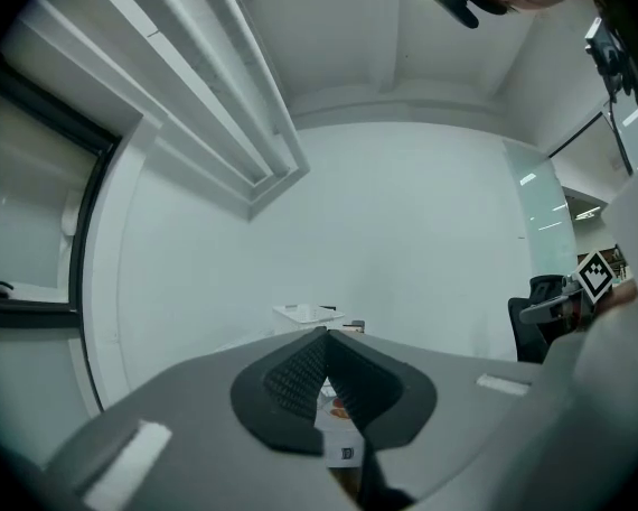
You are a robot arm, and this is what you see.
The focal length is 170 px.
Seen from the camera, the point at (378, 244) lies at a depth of 117.1 cm.
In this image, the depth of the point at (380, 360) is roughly 6.4 cm.
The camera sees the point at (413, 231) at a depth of 112.2 cm.
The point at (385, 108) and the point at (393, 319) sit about 211.8 cm from each other.
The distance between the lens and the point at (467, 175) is 105.3 cm.
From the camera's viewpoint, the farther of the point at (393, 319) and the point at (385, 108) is the point at (385, 108).
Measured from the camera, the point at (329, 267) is 123.6 cm away.
